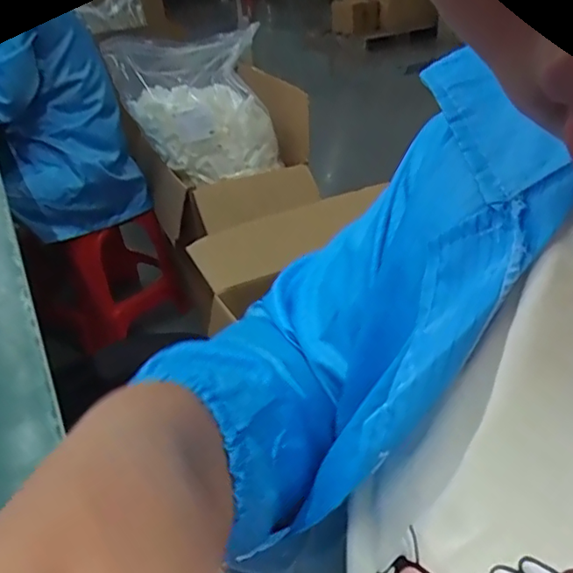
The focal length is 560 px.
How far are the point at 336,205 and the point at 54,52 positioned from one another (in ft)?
2.398

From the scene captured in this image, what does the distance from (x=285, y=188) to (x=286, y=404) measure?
1460 mm

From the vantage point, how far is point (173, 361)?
0.858ft

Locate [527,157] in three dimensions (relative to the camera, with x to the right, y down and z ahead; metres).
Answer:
(0.085, -0.045, 0.197)

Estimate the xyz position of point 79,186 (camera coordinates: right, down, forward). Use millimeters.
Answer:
(-515, -250, 1391)

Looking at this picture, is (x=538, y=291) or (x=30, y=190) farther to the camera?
(x=30, y=190)

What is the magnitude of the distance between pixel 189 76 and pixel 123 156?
0.280m

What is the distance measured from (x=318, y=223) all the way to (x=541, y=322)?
1237mm

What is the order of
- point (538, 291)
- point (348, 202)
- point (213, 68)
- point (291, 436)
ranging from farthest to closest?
point (348, 202) > point (213, 68) > point (291, 436) > point (538, 291)

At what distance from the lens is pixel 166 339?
37.82 inches

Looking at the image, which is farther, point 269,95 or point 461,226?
point 269,95

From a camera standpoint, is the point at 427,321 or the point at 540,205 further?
the point at 427,321

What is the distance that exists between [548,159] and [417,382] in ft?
0.300

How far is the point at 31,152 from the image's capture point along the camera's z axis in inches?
51.03

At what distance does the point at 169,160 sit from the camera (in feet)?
4.708

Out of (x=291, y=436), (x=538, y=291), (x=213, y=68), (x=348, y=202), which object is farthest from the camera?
(x=348, y=202)

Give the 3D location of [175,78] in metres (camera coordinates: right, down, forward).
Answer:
(-0.270, -0.506, 1.361)

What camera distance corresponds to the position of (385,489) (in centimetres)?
24.5

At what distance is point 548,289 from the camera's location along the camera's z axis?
186 millimetres

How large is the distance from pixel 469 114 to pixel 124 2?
8.067 feet

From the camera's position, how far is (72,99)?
4.059 ft

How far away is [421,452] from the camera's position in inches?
8.99

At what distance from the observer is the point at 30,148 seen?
1.286 metres
